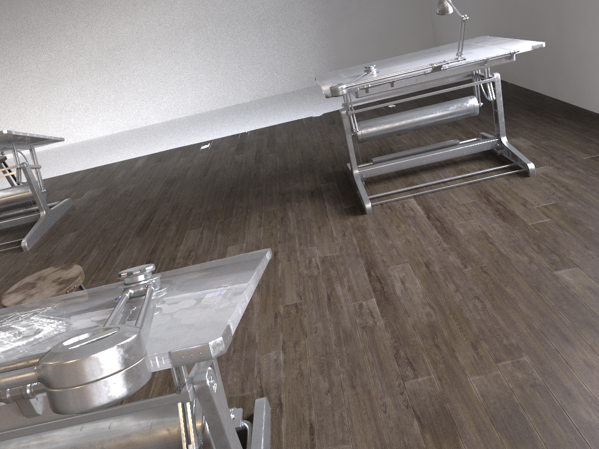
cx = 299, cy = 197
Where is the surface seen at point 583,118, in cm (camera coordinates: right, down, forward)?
(215, -60, 393)

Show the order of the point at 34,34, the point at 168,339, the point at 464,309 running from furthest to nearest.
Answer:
1. the point at 34,34
2. the point at 464,309
3. the point at 168,339

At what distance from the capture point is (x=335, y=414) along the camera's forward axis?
1.78 metres

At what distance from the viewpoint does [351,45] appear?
25.6ft

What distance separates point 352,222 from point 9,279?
238cm

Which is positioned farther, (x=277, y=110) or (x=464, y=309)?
(x=277, y=110)

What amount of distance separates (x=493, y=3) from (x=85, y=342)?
5728 millimetres

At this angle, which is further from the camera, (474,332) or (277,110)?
(277,110)

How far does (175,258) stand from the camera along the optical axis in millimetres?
3260

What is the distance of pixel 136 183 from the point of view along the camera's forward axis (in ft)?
16.7

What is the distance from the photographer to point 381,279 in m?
2.49

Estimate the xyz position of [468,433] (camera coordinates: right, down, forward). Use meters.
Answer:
(0.52, 0.72, 1.59)

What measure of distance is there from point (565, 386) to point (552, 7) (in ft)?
11.8

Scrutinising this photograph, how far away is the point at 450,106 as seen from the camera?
12.0 ft

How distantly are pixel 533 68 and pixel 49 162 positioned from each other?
20.0 feet

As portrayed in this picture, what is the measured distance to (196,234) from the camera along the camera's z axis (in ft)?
11.6

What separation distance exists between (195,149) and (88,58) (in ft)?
10.1

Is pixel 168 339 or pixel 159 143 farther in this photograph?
pixel 159 143

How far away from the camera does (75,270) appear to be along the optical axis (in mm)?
2106

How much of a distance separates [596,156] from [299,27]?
529 centimetres

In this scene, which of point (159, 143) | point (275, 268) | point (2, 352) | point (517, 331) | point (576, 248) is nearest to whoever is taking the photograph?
point (2, 352)

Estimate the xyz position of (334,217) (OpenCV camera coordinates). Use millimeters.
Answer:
(225, 126, 3293)

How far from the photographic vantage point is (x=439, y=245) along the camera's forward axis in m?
2.67
